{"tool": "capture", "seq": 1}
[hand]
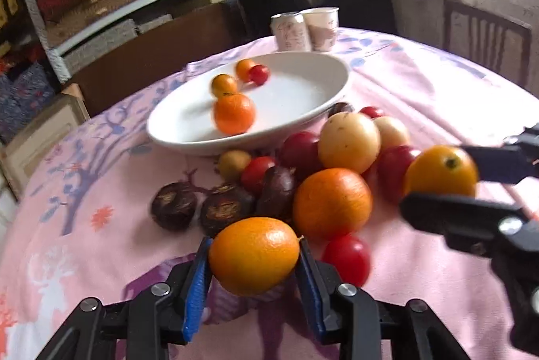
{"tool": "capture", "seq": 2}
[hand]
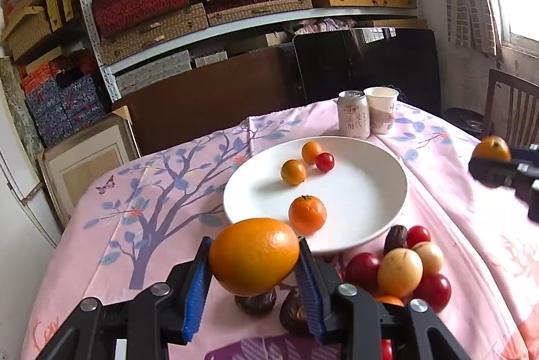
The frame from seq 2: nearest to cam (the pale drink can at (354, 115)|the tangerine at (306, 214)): tangerine
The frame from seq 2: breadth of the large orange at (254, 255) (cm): 3.9
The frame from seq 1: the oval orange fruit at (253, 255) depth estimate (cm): 9.3
